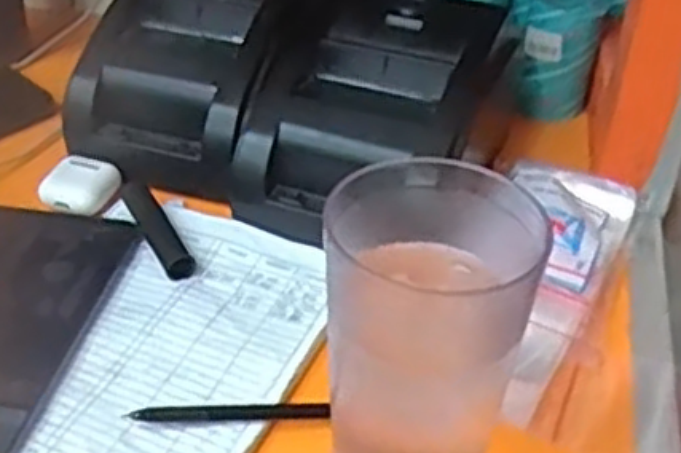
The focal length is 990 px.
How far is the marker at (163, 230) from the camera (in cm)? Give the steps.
Opposite edges: (125, 179), (187, 279)
Real size across the line of sight ≈ 6.9 cm
Size in the image = √((187 − 125)² + (279 − 179)²) = 118 px
Depth = focal length × real size ÷ size in the image = 990 × 6.9 ÷ 118 = 57.9 cm
